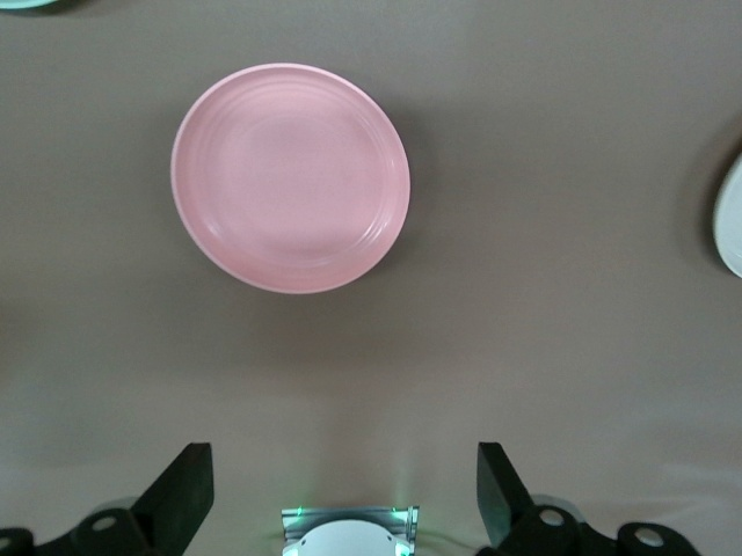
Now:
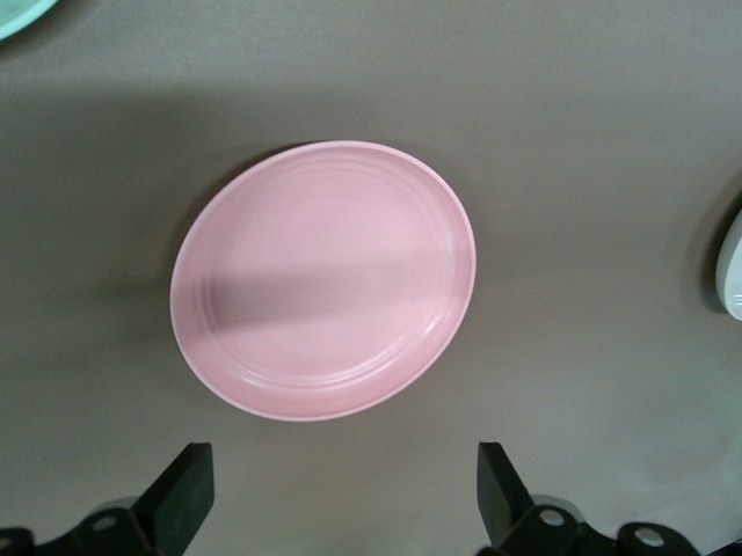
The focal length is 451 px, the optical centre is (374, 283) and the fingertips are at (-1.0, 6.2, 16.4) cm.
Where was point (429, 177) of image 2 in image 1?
[356, 93]
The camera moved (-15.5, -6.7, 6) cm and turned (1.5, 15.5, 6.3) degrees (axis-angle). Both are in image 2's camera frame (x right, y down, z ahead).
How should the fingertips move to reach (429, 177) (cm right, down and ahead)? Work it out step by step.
Same point in image 1: (356, 93)
Lens distortion: small
Without the rotation = (356, 93) rotated by (-1.5, -15.5, -6.3) degrees = (209, 107)
Disparity in x = 209 − 429 = -220 px
Pixels from centre = 209 − 374 = -165 px
Depth = (focal length × move right − pixels from centre × move ahead) / disparity = (451 × (-15.5) − (-165) × 6) / (-220) = (-6990.5 − (-990)) / (-220) = -6000.5 / (-220) = 27.3 cm
Right of the camera = (x − centre x) × depth / focal length = (429 − 374) × 27.3 / 451 = 3.3 cm
Down from the camera = (y − centre y) × depth / focal length = (177 − 283) × 27.3 / 451 = -6.4 cm
Offset = (right, down, depth) − fingertips = (3.3, -6.4, 27.3) − (-1.0, 6.2, 16.4) = (4.3, -12.6, 10.9) cm
Would the fingertips close on that exact spot? no
